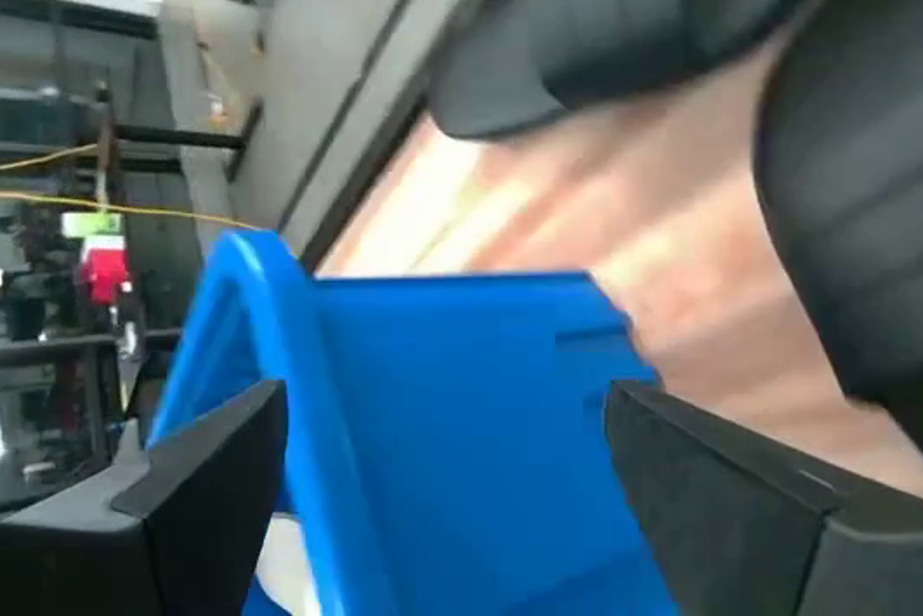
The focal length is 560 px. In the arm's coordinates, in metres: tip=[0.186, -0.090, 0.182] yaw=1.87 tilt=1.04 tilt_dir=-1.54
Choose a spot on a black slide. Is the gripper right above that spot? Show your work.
Black slide: pixel (559, 51)
Going straight down, the gripper lands at: (819, 329)
Offset right in the image ≈ -0.111 m
Offset up in the image ≈ 0.116 m
Image right, in the arm's axes = (cos(yaw), sin(yaw)) = (cos(1.87), sin(1.87)) = (-0.295, 0.956)
Image up, in the arm's axes = (-sin(yaw), cos(yaw)) = (-0.956, -0.295)
Move = offset right × image right + offset up × image up = -0.111 × (-0.295, 0.956) + 0.116 × (-0.956, -0.295) = (-0.078, -0.140) m
Goal = tip + move = (0.186, -0.090) + (-0.078, -0.140) = (0.108, -0.230) m
Distance to move = √((-0.078)² + (-0.140)²) = 0.160 m
Lined up (within 0.02 m)? 0.160 ≥ 0.02, so no
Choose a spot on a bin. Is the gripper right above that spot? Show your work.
Bin: pixel (451, 484)
Going straight down, the gripper lands at: (819, 329)
Offset right in the image ≈ -0.063 m
Offset up in the image ≈ -0.055 m
Image right, in the arm's axes = (cos(yaw), sin(yaw)) = (cos(1.87), sin(1.87)) = (-0.295, 0.956)
Image up, in the arm's axes = (-sin(yaw), cos(yaw)) = (-0.956, -0.295)
Move = offset right × image right + offset up × image up = -0.063 × (-0.295, 0.956) + (-0.055) × (-0.956, -0.295) = (0.071, -0.044) m
Goal = tip + move = (0.186, -0.090) + (0.071, -0.044) = (0.257, -0.134) m
Distance to move = √(0.071² + (-0.044)²) = 0.084 m
Lined up (within 0.02 m)? 0.084 ≥ 0.02, so no
